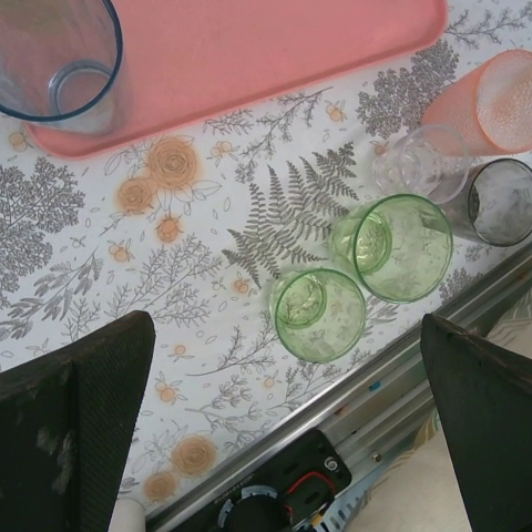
What forward advance puts the fingertips level with the salmon-pink rectangular tray at pixel (203, 58) in mm? A rough figure will do. Number only.

286

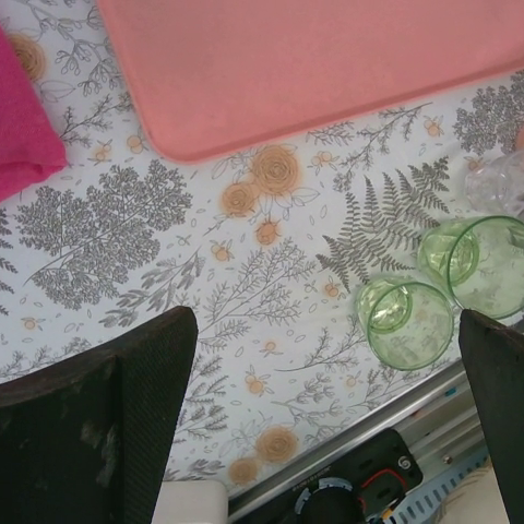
What forward advance puts the fingertips level with the green-rimmed tumbler at pixel (405, 316) in mm? A rough figure will do. Number only.

151

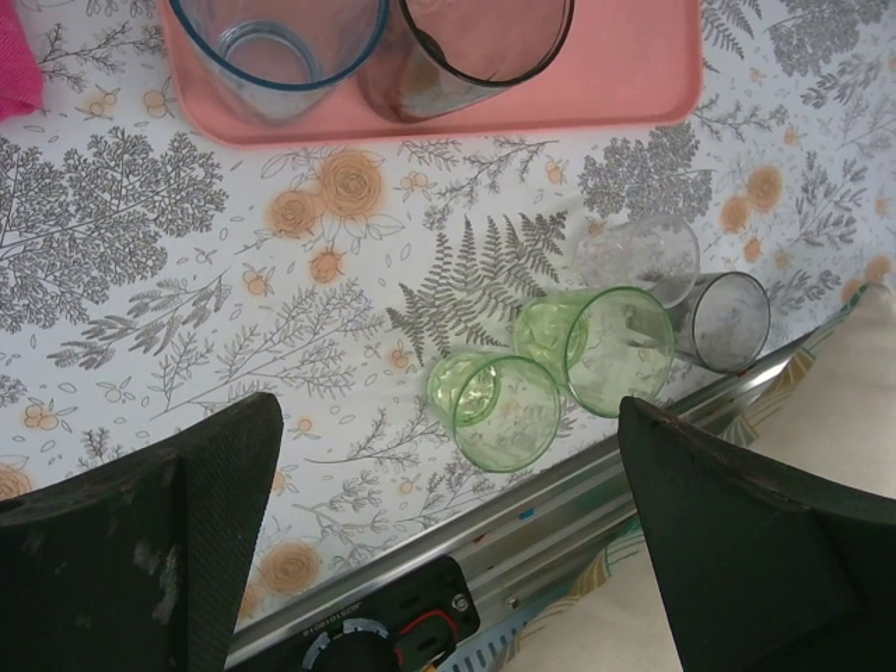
What forward advance puts the fingertips level with the tray at pixel (626, 69) in mm? A rough figure will do. Number only.

343

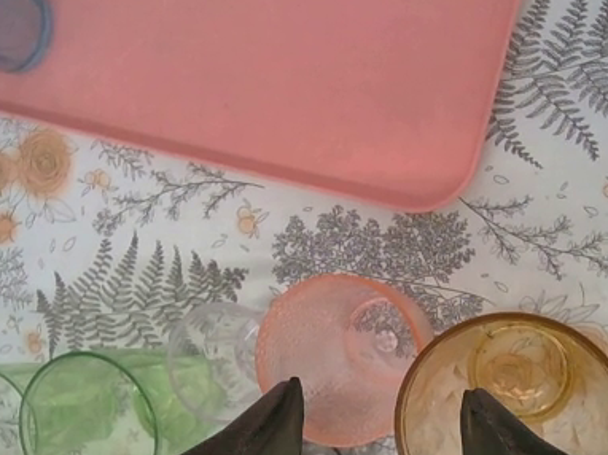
What forward advance puts the fingertips level with the tray at pixel (333, 67) in mm? A rough figure will do. Number only.

262

